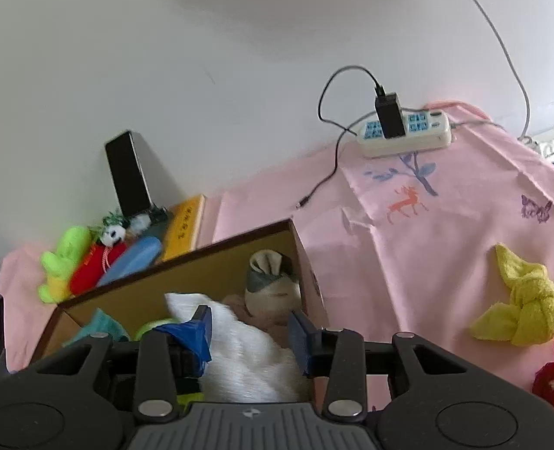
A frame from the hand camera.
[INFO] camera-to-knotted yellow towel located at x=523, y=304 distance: 20 centimeters
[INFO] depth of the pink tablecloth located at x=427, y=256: 33 centimeters
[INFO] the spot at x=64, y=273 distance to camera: 54 centimeters
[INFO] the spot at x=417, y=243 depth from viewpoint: 35 centimeters
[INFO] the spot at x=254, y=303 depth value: 29 centimeters
